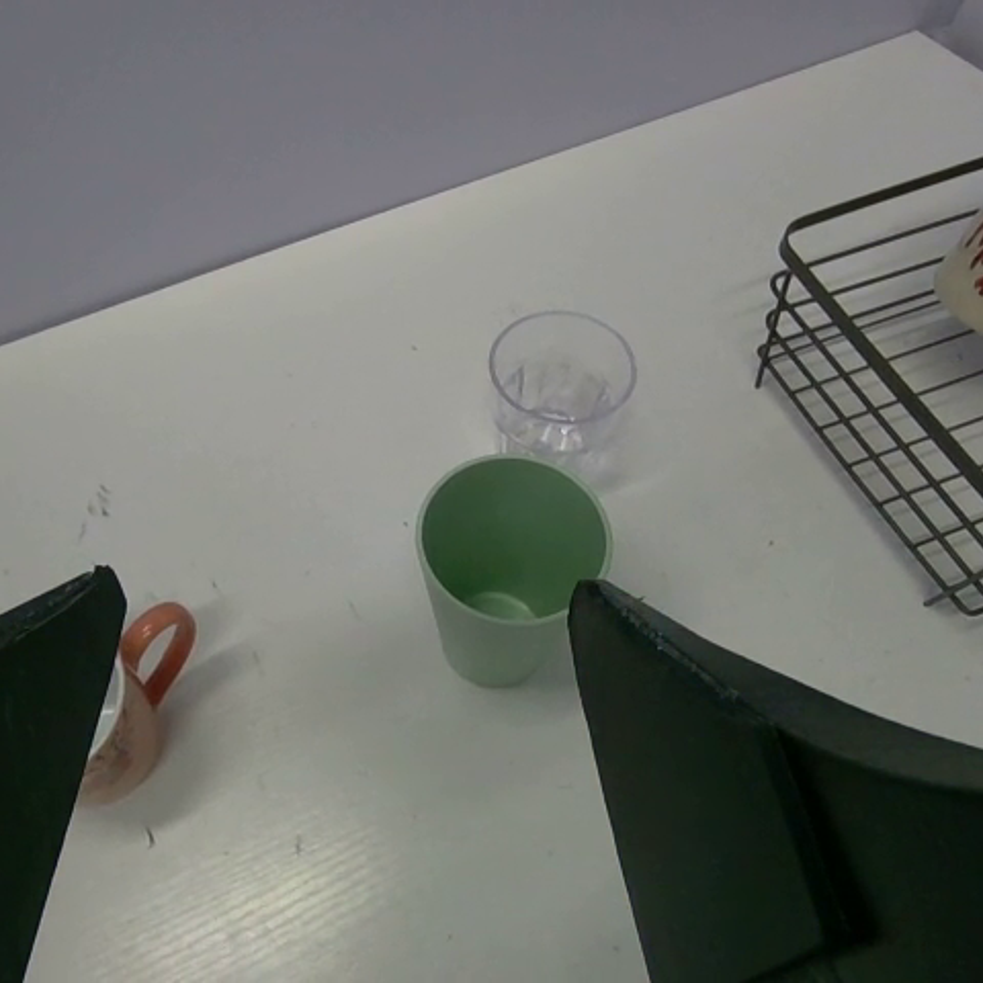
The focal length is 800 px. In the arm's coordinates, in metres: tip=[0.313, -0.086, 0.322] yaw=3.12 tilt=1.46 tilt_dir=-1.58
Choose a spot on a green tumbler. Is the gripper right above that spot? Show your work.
Green tumbler: pixel (510, 527)
Spot straight below the gripper: (397, 860)
Offset right in the picture ≈ 0.062 m
Offset up in the picture ≈ 0.150 m
Picture right, in the arm's axes = (cos(yaw), sin(yaw)) = (cos(3.12), sin(3.12)) = (-1.000, 0.022)
Picture up, in the arm's axes = (-sin(yaw), cos(yaw)) = (-0.022, -1.000)
Move = offset right × picture right + offset up × picture up = 0.062 × (-1.000, 0.022) + 0.150 × (-0.022, -1.000) = (-0.065, -0.149) m
Target = tip + move = (0.313, -0.086) + (-0.065, -0.149) = (0.248, -0.235) m
Length of the move = √((-0.065)² + (-0.149)²) = 0.163 m
Lined up (within 0.02 m)? 0.163 ≥ 0.02, so no
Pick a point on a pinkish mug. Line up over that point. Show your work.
Pinkish mug: pixel (127, 736)
Spot straight below the gripper: (397, 860)
Offset right in the picture ≈ -0.123 m
Offset up in the picture ≈ 0.041 m
Picture right, in the arm's axes = (cos(yaw), sin(yaw)) = (cos(3.12), sin(3.12)) = (-1.000, 0.022)
Picture up, in the arm's axes = (-sin(yaw), cos(yaw)) = (-0.022, -1.000)
Move = offset right × picture right + offset up × picture up = -0.123 × (-1.000, 0.022) + 0.041 × (-0.022, -1.000) = (0.122, -0.044) m
Target = tip + move = (0.313, -0.086) + (0.122, -0.044) = (0.435, -0.130) m
Length of the move = √(0.122² + (-0.044)²) = 0.130 m
Already lined up (within 0.02 m)? 0.130 ≥ 0.02, so no
